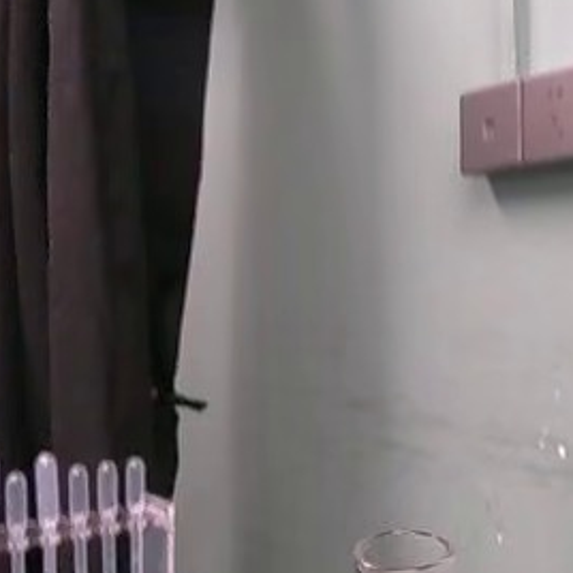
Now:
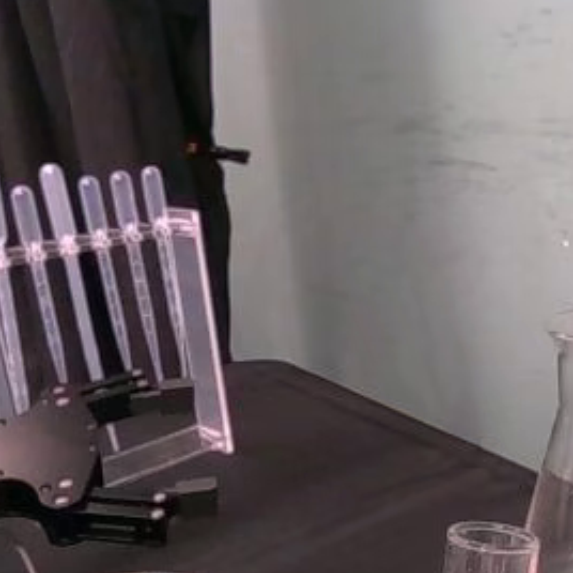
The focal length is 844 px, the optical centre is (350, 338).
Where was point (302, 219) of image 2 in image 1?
[248, 468]
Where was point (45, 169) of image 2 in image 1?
[41, 460]
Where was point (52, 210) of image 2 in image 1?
[41, 500]
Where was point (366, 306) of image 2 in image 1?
[302, 564]
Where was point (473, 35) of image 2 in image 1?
[428, 339]
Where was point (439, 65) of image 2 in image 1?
[394, 358]
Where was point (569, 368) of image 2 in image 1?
out of view
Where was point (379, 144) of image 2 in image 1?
[331, 415]
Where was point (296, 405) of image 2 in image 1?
out of view
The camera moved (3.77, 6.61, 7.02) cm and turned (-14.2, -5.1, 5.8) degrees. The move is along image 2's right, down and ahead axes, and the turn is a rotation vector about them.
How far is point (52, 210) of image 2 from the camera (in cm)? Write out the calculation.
In image 1: (41, 500)
Lens distortion: small
With the camera's turn undone = (41, 500) rotated by (14.2, 5.1, -5.8) degrees = (136, 313)
Disparity in y = 313 − 210 = 103 px
Pixels from centre = 313 − 338 = -25 px
Depth = (focal length × move down − pixels from centre × move ahead) / disparity = (844 × 6.61 − (-25) × 7.02) / 103 = (5578.84 − (-175.5)) / 103 = 5754.34 / 103 = 55.9 cm
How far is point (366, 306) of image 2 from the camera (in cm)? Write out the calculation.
In image 1: (302, 564)
Lens distortion: small
With the camera's turn undone = (302, 564) rotated by (14.2, 5.1, -5.8) degrees = (390, 350)
Disparity in y = 350 − 306 = 44 px
Pixels from centre = 350 − 338 = 12 px
Depth = (focal length × move down − pixels from centre × move ahead) / disparity = (844 × 6.61 − 12 × 7.02) / 44 = (5578.84 − 84.24) / 44 = 5494.6 / 44 = 124.9 cm
